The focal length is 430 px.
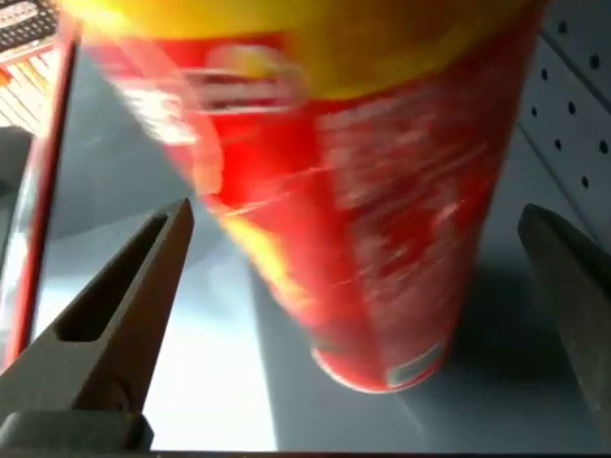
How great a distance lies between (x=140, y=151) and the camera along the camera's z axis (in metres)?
0.317

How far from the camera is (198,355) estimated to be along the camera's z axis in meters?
0.227

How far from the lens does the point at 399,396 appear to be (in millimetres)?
196

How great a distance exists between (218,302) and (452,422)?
13.2 centimetres

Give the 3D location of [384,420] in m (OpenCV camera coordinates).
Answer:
(0.036, 0.086, 0.192)

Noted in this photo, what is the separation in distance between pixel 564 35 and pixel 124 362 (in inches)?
8.49

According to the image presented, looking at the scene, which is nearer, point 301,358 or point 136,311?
point 136,311

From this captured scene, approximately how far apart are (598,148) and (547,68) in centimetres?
5.1

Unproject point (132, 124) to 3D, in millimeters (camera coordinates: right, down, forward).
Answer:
(-131, -80, 334)

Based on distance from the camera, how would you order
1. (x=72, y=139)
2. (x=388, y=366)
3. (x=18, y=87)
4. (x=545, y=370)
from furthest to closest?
(x=18, y=87) → (x=72, y=139) → (x=545, y=370) → (x=388, y=366)

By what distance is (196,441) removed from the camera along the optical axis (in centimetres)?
20.4

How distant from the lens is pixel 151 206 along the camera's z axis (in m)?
0.287

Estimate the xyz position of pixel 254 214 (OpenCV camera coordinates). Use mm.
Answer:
(-9, -3, 80)

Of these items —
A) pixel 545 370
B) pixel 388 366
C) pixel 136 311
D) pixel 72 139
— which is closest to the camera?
pixel 136 311

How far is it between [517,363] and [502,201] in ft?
0.295

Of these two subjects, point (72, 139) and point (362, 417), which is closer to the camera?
point (362, 417)

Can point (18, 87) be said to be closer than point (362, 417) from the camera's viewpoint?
No

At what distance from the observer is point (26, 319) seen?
0.822 feet

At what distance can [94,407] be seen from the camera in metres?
0.072

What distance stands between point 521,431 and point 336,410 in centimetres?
8.0

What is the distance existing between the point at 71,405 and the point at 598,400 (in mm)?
98

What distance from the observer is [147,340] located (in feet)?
0.308

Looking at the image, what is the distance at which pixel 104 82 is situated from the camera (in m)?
0.368
